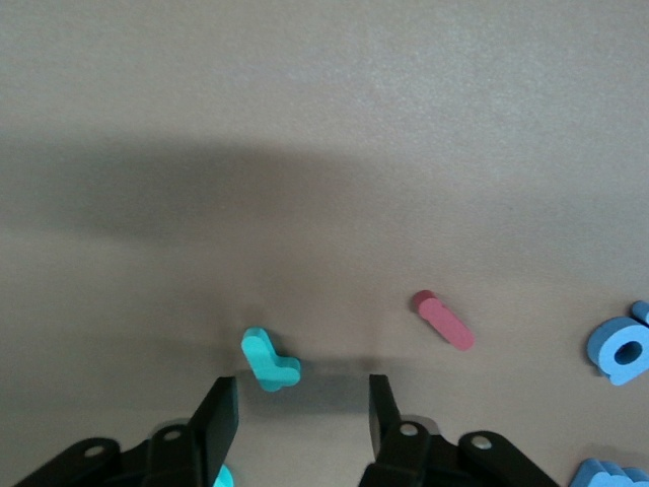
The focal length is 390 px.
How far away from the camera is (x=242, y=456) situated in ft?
0.558

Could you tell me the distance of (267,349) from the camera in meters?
0.150

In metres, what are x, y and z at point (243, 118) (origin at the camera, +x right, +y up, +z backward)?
(-0.028, 0.044, -0.133)

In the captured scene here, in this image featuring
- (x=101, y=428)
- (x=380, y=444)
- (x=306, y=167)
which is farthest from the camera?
(x=101, y=428)

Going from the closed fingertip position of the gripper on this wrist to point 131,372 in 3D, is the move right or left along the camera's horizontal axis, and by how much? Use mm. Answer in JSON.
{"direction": "left", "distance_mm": 68}

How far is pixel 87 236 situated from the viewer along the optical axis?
14.1 centimetres

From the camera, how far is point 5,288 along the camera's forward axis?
0.145 m

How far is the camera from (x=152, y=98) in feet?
0.425

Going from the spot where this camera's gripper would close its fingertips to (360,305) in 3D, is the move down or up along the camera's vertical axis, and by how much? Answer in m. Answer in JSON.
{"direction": "up", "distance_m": 0.040}

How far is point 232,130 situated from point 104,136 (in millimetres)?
43

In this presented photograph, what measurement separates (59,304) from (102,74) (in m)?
0.086

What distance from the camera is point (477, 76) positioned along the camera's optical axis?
133 mm

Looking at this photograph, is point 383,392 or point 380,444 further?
point 383,392

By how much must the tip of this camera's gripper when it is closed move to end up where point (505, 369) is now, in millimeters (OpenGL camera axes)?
(86, 11, -1)

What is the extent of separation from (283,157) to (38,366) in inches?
5.02

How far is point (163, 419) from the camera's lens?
0.535ft

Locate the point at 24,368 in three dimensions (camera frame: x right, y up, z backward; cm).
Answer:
(-12.0, -4.8, -15.4)

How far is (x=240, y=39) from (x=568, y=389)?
19.1 centimetres

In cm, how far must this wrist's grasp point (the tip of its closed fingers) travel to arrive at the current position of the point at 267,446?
2.9

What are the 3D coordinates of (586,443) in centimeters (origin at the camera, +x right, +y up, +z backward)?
(11.9, -9.0, -17.9)

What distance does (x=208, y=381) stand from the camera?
159 mm

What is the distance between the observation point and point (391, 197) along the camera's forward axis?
0.469ft

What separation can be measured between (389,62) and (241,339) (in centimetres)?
11.5

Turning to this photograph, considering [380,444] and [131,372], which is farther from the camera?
[131,372]

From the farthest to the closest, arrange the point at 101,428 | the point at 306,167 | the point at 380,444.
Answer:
the point at 101,428 → the point at 306,167 → the point at 380,444
